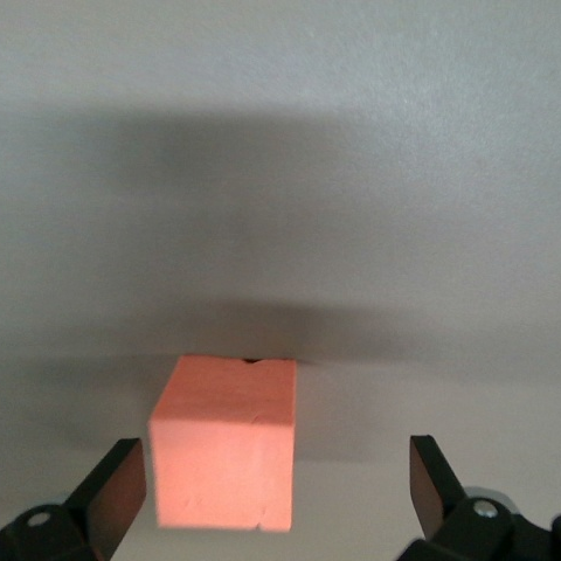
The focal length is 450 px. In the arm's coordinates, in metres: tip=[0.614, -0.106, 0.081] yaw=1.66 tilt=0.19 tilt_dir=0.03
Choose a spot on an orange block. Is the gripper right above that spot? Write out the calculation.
Orange block: pixel (223, 417)
Going straight down, the gripper lands at: (288, 343)
Offset right in the image ≈ -0.026 m
Offset up in the image ≈ -0.010 m
Image right, in the arm's axes = (cos(yaw), sin(yaw)) = (cos(1.66), sin(1.66)) = (-0.089, 0.996)
Image up, in the arm's axes = (-sin(yaw), cos(yaw)) = (-0.996, -0.089)
Move = offset right × image right + offset up × image up = -0.026 × (-0.089, 0.996) + (-0.010) × (-0.996, -0.089) = (0.012, -0.025) m
New position = tip + move = (0.614, -0.106) + (0.012, -0.025) = (0.626, -0.131) m
Length of the move = √(0.012² + (-0.025)²) = 0.028 m
Lined up (within 0.02 m)? 0.028 ≥ 0.02, so no
